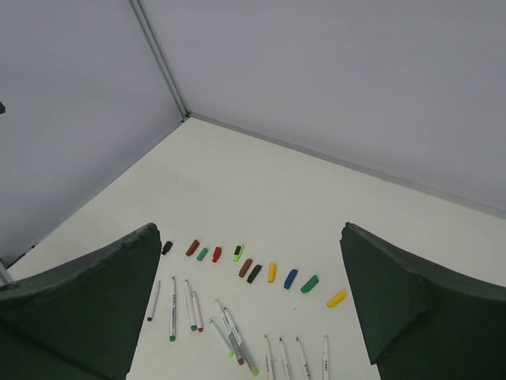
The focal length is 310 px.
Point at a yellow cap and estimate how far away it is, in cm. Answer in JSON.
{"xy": [337, 298], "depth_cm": 56.3}
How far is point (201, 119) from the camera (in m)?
1.073
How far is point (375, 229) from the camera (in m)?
0.648
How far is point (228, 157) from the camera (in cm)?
90.8
